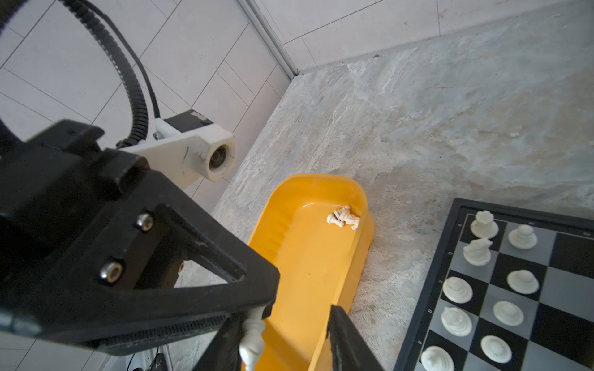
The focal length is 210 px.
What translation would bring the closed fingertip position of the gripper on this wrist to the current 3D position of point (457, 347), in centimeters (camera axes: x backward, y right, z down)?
(-7.6, 14.2, 6.3)

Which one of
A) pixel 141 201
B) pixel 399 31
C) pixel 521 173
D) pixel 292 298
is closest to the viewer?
pixel 141 201

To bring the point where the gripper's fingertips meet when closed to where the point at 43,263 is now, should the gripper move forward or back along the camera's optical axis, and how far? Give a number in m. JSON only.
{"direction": "back", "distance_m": 0.023}

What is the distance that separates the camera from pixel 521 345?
152mm

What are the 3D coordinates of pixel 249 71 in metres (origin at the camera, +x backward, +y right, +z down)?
(-0.609, -0.108, -0.351)

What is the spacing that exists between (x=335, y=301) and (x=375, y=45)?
510 millimetres

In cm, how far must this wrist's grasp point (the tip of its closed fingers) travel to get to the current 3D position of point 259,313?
1.1

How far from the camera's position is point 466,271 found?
0.616 feet

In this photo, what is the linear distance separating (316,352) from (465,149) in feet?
0.903

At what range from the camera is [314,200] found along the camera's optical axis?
13.94 inches

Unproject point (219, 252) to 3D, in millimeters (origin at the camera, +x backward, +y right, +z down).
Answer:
(-100, -32, 24)

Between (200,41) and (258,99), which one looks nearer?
(200,41)

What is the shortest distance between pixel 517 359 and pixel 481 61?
33.7 centimetres

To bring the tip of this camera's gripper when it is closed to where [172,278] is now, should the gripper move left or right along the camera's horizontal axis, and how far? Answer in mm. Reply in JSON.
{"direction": "left", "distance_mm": 63}

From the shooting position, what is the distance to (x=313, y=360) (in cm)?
19.1

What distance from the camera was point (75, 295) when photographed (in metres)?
0.071

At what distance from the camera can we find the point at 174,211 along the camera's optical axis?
100mm

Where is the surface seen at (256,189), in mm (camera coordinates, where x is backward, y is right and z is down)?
(-497, -71, -24)

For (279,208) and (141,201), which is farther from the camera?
(279,208)

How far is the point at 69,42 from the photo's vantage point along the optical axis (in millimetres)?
402

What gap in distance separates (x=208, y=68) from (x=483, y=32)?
21.98 inches

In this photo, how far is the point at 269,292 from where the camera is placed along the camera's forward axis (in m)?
0.095

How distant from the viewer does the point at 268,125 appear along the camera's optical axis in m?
0.603

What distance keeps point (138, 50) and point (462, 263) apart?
2.196 feet

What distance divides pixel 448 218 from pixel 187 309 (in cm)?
24.5

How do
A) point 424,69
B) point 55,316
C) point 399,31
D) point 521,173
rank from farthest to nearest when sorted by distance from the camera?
point 399,31 > point 424,69 > point 521,173 > point 55,316
